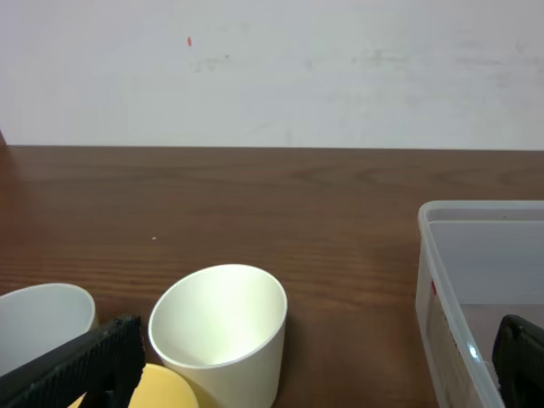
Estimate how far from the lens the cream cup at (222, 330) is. 0.252 meters, roughly.
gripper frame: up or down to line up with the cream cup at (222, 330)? Move the gripper down.
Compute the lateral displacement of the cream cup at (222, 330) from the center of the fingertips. Maybe 0.062 meters to the left.
